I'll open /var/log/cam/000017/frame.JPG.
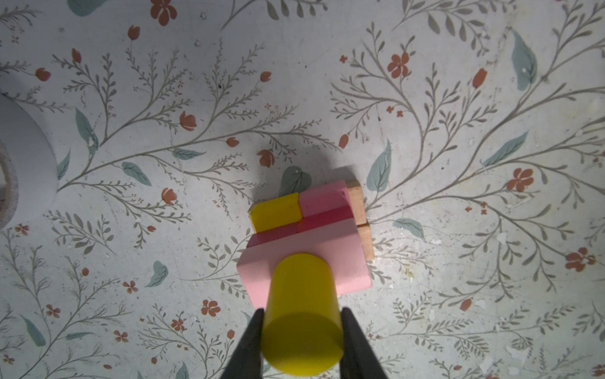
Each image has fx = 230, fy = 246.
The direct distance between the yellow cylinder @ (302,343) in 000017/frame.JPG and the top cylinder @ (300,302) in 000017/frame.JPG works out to 1.2 centimetres.
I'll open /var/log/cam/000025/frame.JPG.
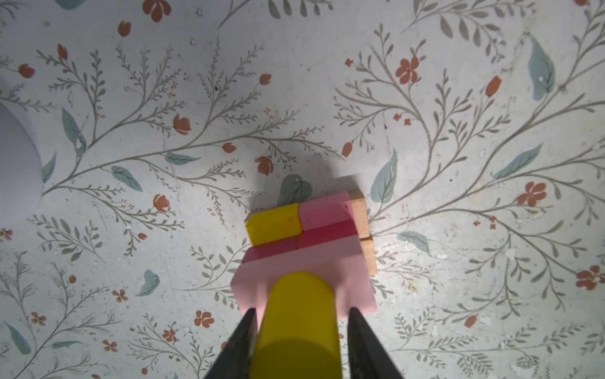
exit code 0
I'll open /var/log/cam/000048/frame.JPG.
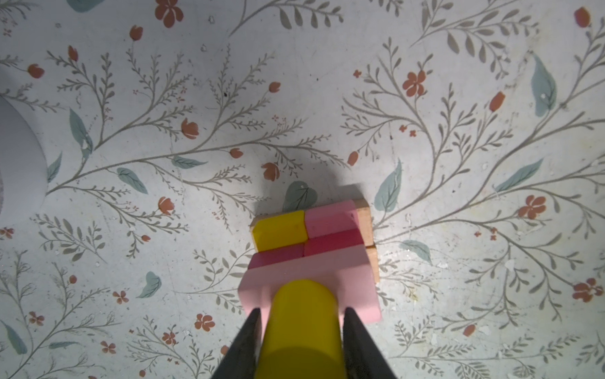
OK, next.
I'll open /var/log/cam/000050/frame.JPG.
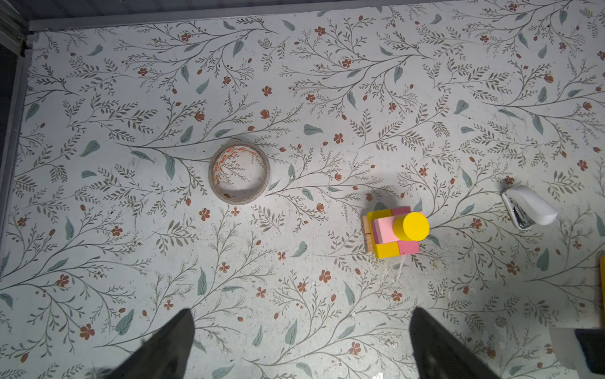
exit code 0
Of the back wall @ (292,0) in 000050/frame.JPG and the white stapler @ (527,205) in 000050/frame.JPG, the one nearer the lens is the white stapler.
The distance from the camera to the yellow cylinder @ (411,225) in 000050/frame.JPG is 25.8 centimetres.
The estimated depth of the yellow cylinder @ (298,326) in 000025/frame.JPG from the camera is 7.1 centimetres.
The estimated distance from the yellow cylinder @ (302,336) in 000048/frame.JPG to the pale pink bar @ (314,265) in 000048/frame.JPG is 3.3 centimetres.
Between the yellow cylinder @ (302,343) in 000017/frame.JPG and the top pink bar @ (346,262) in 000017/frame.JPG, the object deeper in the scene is the top pink bar.
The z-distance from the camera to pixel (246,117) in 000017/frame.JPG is 14.9 centimetres.
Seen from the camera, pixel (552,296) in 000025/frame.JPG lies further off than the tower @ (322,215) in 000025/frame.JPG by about 3.9 centimetres.
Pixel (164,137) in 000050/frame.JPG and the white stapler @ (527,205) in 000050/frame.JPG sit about 55.0 centimetres from each other.
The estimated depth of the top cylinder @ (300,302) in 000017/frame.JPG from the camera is 7.9 centimetres.
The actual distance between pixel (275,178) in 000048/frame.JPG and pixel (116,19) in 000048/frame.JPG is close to 12.2 centimetres.
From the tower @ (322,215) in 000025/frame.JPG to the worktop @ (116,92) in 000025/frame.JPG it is 14.2 centimetres.
